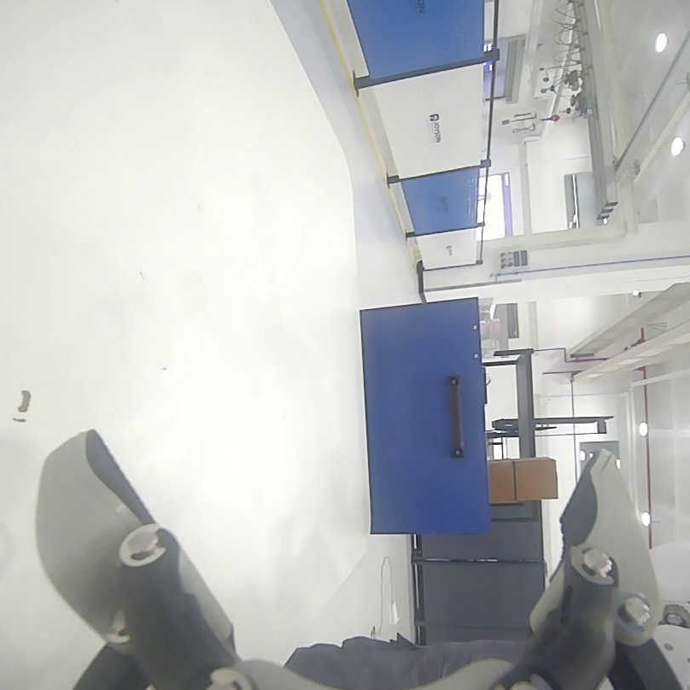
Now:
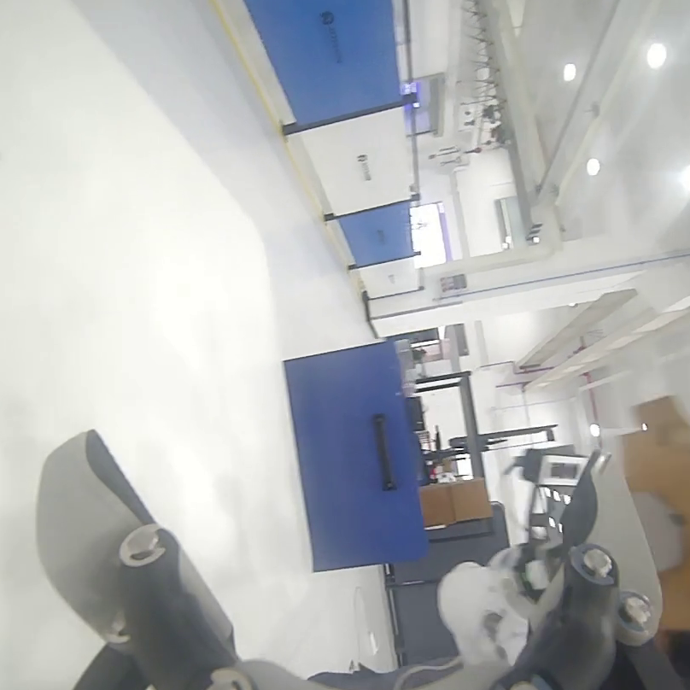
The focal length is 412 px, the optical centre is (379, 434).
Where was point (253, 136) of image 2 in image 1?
[324, 87]
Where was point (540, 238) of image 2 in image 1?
[610, 219]
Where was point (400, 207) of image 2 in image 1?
[468, 173]
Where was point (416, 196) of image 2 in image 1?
[486, 163]
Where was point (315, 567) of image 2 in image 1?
[374, 530]
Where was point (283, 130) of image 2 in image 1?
[355, 83]
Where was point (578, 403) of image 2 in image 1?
[629, 399]
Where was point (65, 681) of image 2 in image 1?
hidden
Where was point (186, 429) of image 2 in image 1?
[276, 360]
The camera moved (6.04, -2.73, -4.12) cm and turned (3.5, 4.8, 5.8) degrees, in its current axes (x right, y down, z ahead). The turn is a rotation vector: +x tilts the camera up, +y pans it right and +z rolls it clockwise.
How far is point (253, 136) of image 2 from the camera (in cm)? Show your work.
In image 1: (324, 87)
Lens distortion: too large to triangulate
Estimated depth ≈ 279.5 cm
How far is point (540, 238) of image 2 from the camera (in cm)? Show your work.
In image 1: (610, 219)
Lens distortion: small
Without the rotation = (610, 219) rotated by (-3.5, -4.8, -5.8) degrees = (541, 239)
Shift in x = 541 - 540 = 1 px, too small to triangulate
Estimated depth ≈ 592.7 cm
